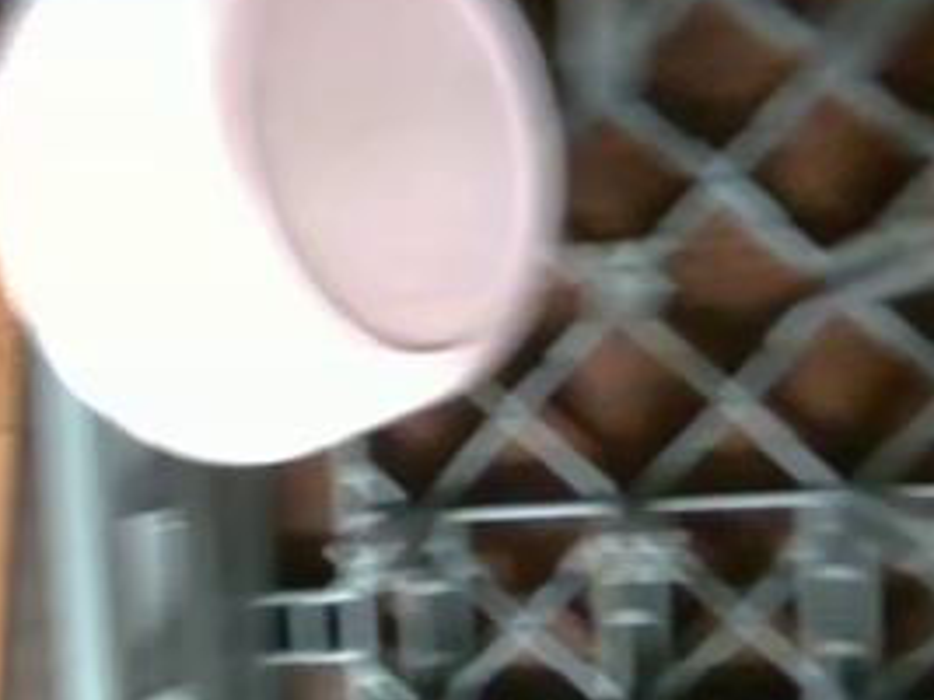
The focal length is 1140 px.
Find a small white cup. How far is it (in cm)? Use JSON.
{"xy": [274, 162], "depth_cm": 19.4}
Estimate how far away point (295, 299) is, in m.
0.197
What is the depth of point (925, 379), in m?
0.278
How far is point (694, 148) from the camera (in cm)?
28.3
